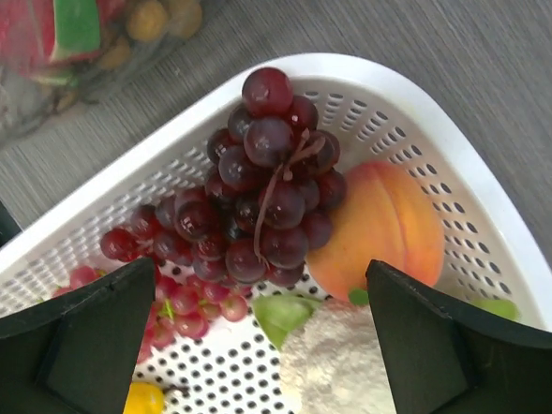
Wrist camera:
- How much more must the gripper move forward for its fingers to be level with the white basket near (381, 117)?
- 0.065 m
- What's the depth to the lemon near (144, 406)?
- 0.262 m
- Is the white basket rightward of where the gripper currently is?
- Yes
- How big is the sideways gap from the hand to the lemon near (144, 406), and which way?
- Left: 0.084 m
